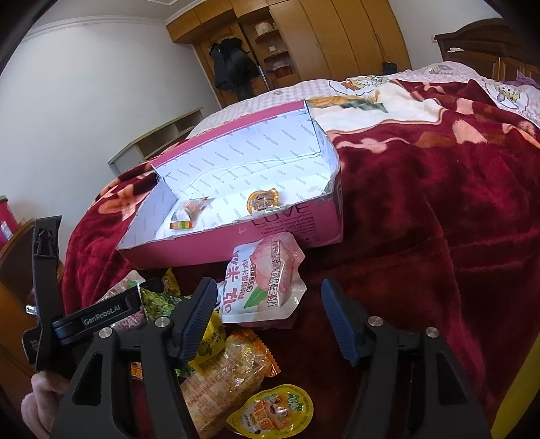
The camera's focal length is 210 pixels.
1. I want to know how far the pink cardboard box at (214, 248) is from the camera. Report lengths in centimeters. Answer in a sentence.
The pink cardboard box at (214, 248) sits 18.4 centimeters from the camera.
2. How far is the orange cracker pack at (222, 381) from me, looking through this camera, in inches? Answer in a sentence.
The orange cracker pack at (222, 381) lies at roughly 4.0 inches from the camera.
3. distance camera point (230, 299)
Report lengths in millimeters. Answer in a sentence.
The range from the camera to point (230, 299) is 143 millimeters.
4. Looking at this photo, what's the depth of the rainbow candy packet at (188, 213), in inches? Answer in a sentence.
The estimated depth of the rainbow candy packet at (188, 213) from the camera is 10.6 inches.
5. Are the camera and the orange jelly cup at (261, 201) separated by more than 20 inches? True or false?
false
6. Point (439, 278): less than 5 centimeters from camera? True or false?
false
